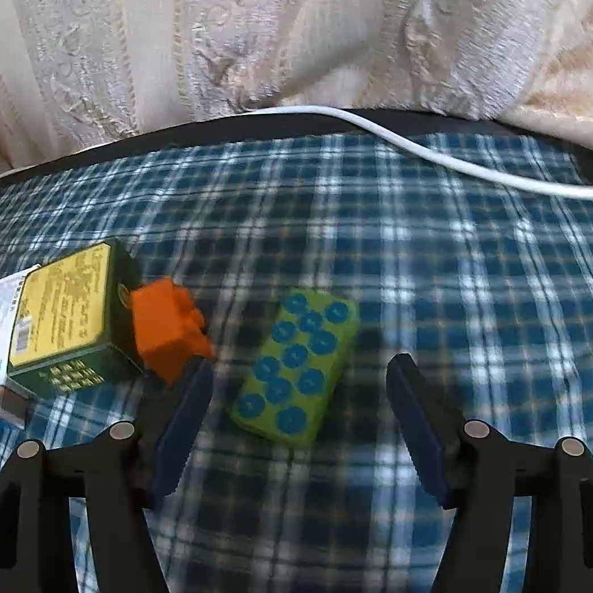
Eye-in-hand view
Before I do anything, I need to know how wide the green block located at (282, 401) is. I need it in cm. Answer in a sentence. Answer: The estimated width of the green block located at (282, 401) is 3.1cm.
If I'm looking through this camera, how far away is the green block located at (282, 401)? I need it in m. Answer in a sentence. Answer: The distance between the lens and the green block located at (282, 401) is 0.116m.
